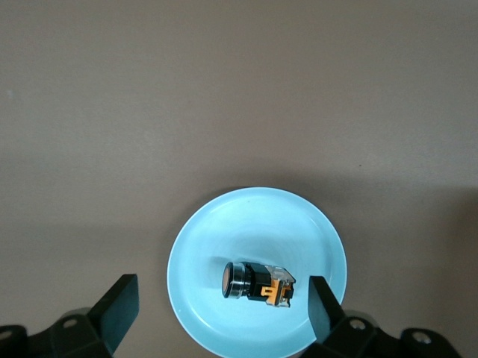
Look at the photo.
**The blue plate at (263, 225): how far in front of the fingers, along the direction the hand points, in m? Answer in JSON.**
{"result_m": 0.144}

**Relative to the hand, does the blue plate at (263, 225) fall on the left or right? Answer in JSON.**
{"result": "right"}

